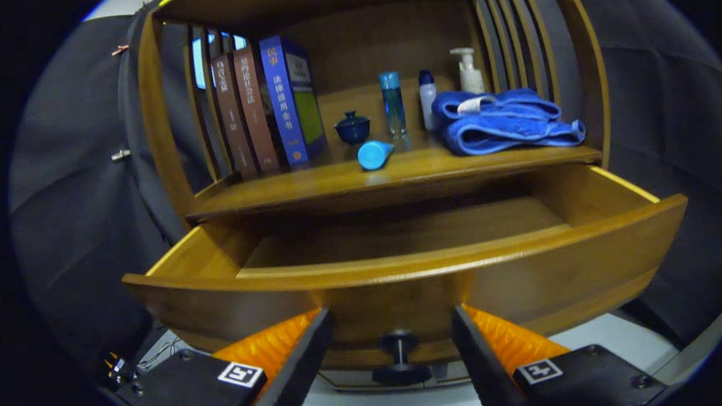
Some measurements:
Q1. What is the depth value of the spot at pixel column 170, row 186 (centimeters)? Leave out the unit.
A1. 27.4

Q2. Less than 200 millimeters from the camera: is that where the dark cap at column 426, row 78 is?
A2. No

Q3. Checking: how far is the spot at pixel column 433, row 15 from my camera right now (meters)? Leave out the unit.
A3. 0.433

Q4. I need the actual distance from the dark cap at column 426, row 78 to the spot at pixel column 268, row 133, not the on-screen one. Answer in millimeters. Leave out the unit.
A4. 308

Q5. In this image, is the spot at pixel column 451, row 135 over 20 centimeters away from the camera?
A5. Yes

